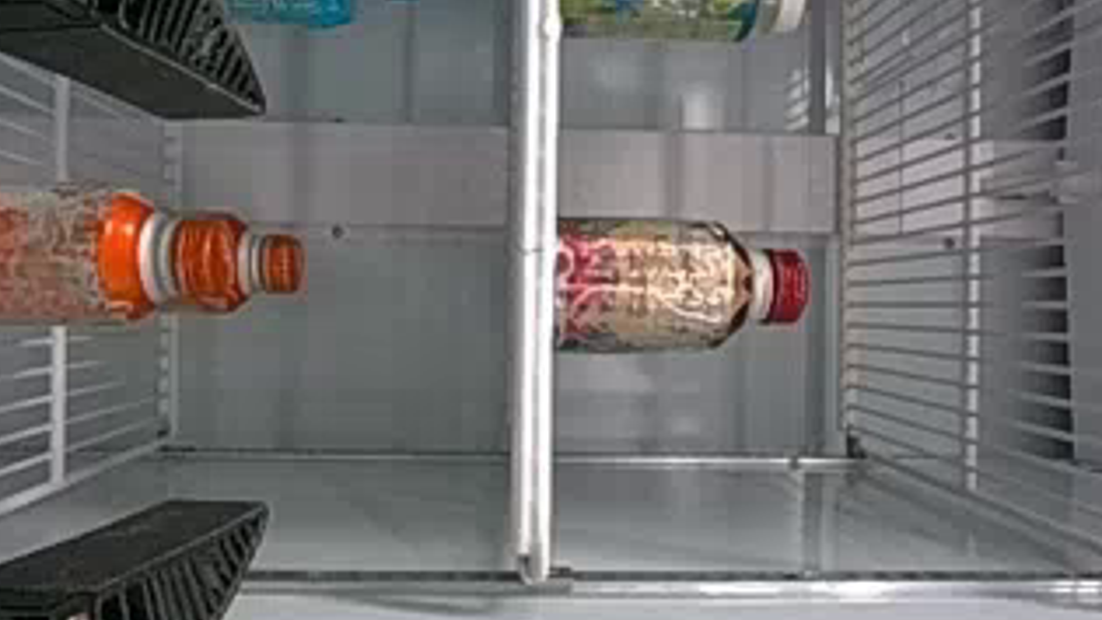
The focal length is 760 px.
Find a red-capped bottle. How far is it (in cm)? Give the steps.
Location: (662, 285)
Opposite edges: (683, 222), (683, 348)
Size in pixels = 348 - 222 = 126 px
Physical size ≈ 6.0 cm
Depth = focal length × physical size / size in pixels = 760 × 6.0 / 126 = 36.2 cm
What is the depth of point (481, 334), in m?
0.646
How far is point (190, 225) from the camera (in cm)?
35.2
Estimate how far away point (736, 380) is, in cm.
65.8
